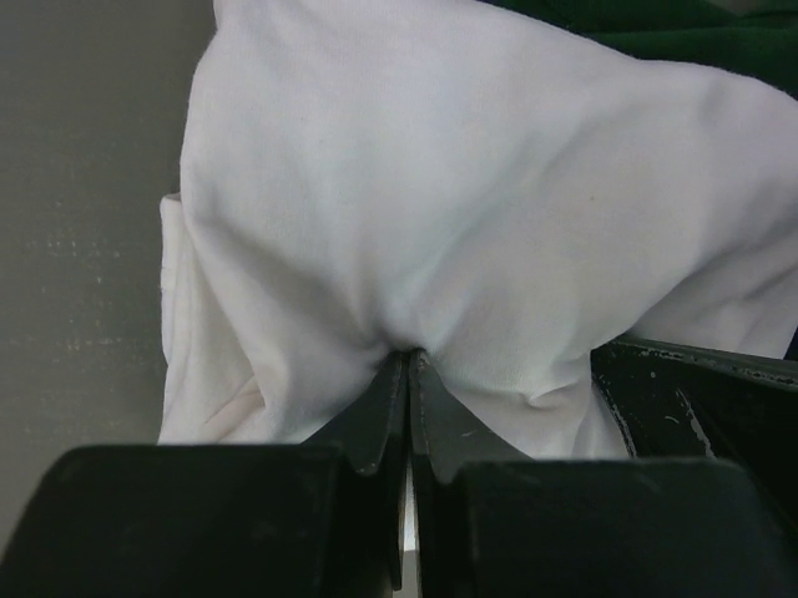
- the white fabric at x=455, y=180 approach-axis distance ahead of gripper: 0.018 m.
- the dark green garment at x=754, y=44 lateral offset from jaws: 0.099 m right.
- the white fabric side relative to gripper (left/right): Right.
